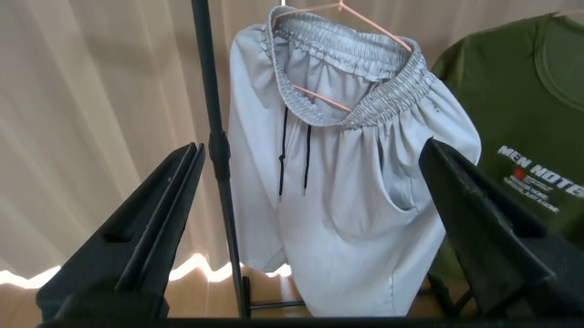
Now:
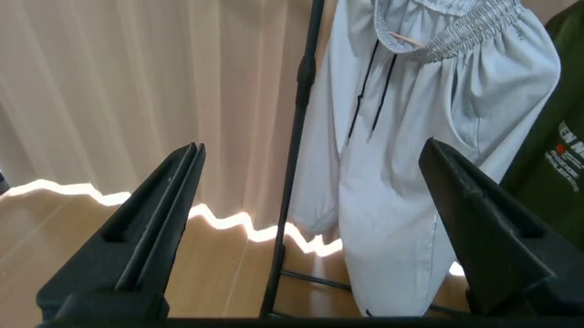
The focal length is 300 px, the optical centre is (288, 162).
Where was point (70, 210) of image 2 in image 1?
out of view
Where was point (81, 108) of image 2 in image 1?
out of view
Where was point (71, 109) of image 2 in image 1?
out of view
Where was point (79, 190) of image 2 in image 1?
out of view
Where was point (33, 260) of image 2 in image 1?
out of view
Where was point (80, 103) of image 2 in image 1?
out of view
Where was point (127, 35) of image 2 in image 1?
out of view
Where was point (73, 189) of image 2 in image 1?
out of view
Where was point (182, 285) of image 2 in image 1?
out of view
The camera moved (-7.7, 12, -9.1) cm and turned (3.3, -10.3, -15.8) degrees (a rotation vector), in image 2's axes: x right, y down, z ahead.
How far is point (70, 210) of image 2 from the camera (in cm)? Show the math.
In image 1: out of view, so can't triangulate
Depth ≈ 122.7 cm
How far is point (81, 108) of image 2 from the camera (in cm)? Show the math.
In image 1: out of view, so can't triangulate
Depth ≈ 104.6 cm
